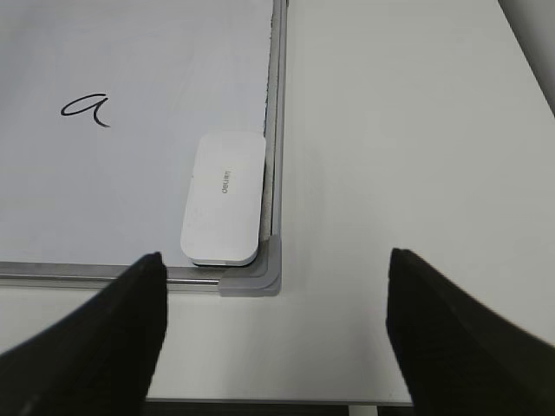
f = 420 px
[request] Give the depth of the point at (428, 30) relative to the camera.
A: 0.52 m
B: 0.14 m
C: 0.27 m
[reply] A
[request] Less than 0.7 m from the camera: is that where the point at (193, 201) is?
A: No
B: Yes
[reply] B
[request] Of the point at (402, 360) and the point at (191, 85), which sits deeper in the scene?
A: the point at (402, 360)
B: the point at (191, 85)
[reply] B
